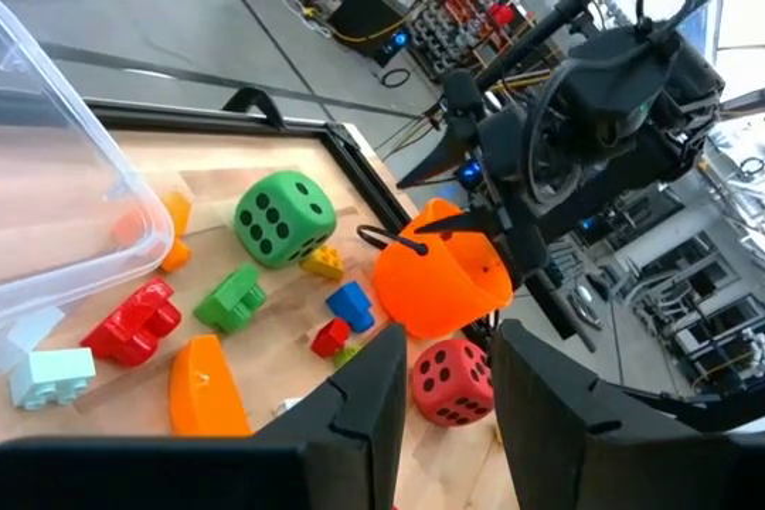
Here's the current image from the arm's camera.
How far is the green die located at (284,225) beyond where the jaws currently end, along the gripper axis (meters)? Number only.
0.363
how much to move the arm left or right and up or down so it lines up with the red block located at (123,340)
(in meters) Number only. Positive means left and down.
0.201, 0.101
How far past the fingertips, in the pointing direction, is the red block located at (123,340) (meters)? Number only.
0.173
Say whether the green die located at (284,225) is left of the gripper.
yes
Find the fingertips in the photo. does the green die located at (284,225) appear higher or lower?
higher
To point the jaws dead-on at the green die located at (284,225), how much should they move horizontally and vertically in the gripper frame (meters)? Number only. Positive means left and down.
0.139, 0.075
